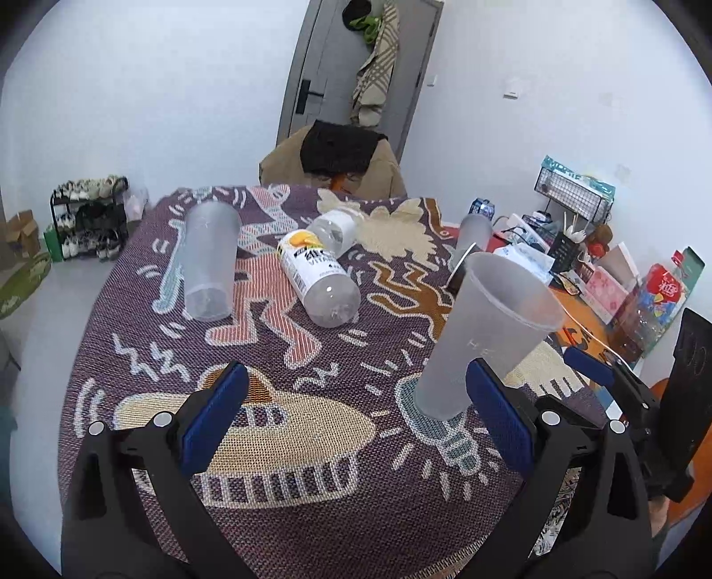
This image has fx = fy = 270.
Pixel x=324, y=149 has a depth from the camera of 0.994 metres.
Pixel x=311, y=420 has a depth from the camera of 0.217 metres.
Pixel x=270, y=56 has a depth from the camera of 1.162 metres.
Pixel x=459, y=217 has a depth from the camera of 1.401 metres.
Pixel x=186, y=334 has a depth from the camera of 0.252 metres.
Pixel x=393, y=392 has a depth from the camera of 0.263 metres.
